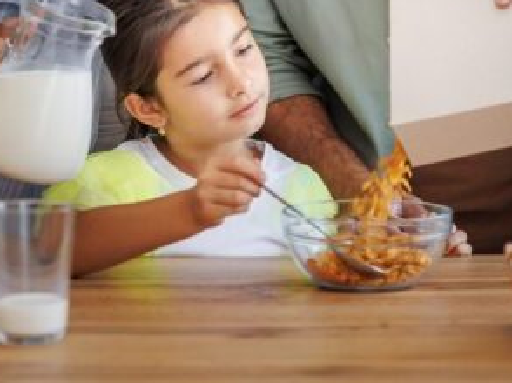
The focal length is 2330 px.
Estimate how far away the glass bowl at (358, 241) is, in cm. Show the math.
Endpoints: (284, 235), (452, 227)
Real size ≈ 17.8 cm
Apparent size = √((452 − 284)² + (235 − 227)²) = 168 px
Distance from the camera = focal length × real size / apparent size = 2330 × 17.8 / 168 = 246.9 cm
